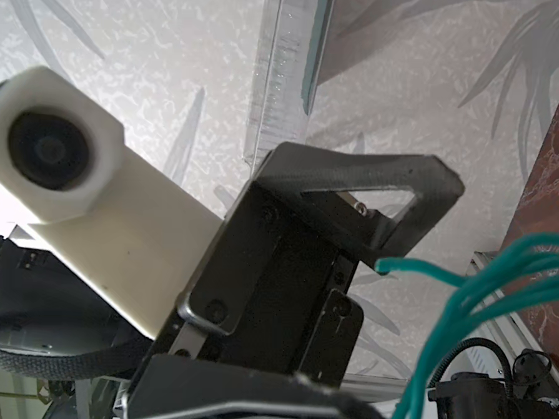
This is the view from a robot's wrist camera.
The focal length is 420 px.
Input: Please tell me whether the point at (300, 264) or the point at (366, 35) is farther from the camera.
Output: point at (366, 35)
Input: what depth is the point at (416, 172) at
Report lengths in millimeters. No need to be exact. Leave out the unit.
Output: 115
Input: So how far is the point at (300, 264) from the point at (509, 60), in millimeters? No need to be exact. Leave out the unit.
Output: 554
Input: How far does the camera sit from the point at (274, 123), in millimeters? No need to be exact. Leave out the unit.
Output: 618
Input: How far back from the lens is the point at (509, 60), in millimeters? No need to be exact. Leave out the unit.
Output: 567
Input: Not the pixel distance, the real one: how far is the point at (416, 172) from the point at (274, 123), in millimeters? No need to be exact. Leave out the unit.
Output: 515
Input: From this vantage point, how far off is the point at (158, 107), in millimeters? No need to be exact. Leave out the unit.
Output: 636
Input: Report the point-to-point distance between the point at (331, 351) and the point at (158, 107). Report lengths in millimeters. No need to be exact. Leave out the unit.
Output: 535
